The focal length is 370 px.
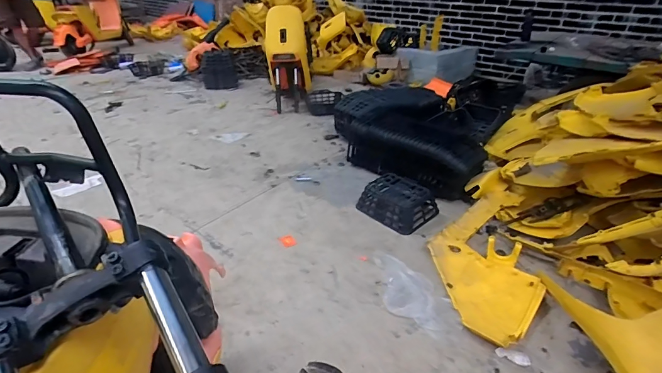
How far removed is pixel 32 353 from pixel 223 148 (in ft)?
6.812

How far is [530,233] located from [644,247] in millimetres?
454

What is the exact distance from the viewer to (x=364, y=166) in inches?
81.08

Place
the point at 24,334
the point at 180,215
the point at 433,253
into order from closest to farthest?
the point at 24,334, the point at 433,253, the point at 180,215

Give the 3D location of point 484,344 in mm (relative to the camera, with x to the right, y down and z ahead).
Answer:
(448, 461, 1076)

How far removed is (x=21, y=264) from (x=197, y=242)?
0.421 metres

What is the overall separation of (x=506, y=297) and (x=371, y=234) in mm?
557

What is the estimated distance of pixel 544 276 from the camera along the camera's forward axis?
47.63 inches

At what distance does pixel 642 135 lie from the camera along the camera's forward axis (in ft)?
4.461

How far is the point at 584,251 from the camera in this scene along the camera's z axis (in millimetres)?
1366

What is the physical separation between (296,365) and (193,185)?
110.1 centimetres

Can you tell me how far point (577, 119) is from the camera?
1.618m

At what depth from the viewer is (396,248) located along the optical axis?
4.859ft

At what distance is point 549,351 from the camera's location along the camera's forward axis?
1.074 m

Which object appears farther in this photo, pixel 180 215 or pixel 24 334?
pixel 180 215

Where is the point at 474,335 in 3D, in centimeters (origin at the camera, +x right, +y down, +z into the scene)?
(43.0, 44.6, 110.7)

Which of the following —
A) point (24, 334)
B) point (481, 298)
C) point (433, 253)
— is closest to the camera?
point (24, 334)

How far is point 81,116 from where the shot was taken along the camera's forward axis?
1.528 ft

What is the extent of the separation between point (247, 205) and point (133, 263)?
1.439 meters

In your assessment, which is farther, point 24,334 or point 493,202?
point 493,202

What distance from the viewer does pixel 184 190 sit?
1.715 metres

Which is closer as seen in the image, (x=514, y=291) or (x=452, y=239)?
(x=514, y=291)

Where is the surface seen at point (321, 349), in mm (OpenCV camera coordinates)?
(-28, 456, 1032)
